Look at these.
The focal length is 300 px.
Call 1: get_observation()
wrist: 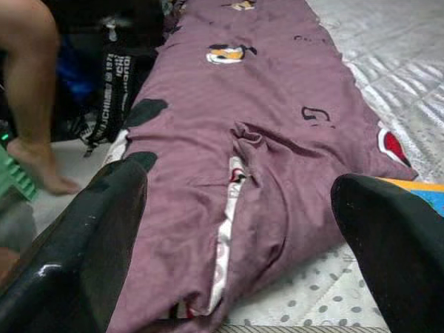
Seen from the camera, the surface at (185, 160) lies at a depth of 39.4 centimetres.
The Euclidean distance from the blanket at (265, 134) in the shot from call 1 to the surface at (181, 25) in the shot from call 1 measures 71.5 centimetres.
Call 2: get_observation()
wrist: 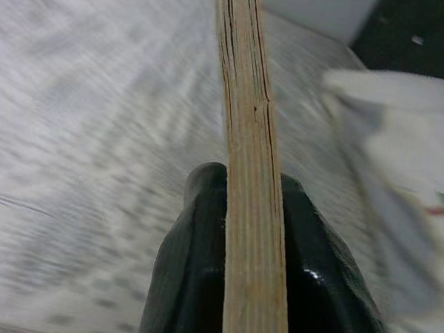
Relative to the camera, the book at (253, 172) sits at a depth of 6.3 centimetres.
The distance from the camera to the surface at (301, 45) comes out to 101.0 centimetres.
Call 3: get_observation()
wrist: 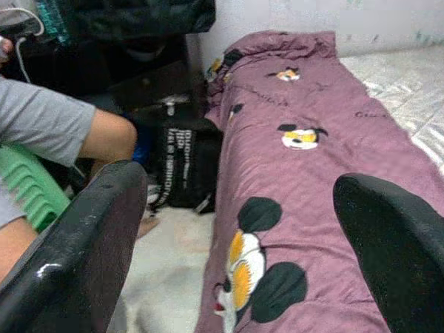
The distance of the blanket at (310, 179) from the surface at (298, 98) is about 43.1 centimetres.
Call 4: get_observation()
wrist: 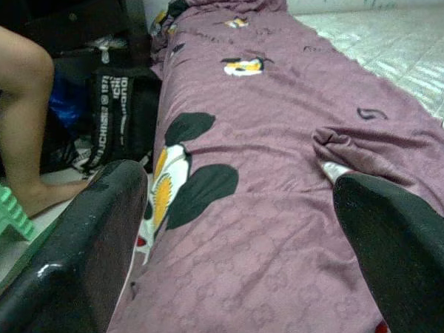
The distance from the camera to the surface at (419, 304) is 6.3 centimetres.
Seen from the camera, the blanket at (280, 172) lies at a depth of 36.1 centimetres.
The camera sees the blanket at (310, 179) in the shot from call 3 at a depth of 65.7 centimetres.
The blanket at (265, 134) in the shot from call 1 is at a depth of 36.9 centimetres.
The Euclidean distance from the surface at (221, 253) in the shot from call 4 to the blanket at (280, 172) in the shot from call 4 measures 13.9 centimetres.
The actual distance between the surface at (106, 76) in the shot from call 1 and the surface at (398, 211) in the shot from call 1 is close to 115.2 centimetres.
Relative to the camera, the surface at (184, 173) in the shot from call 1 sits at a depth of 37.2 centimetres.
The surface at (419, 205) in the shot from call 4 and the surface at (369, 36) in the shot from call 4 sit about 112.6 centimetres from each other.
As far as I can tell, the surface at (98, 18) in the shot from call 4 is 95.6 centimetres from the camera.
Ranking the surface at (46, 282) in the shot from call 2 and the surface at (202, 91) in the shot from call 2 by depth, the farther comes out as the surface at (202, 91) in the shot from call 2.
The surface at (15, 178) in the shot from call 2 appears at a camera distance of 26.2 centimetres.
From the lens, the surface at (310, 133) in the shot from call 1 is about 35.5 centimetres away.
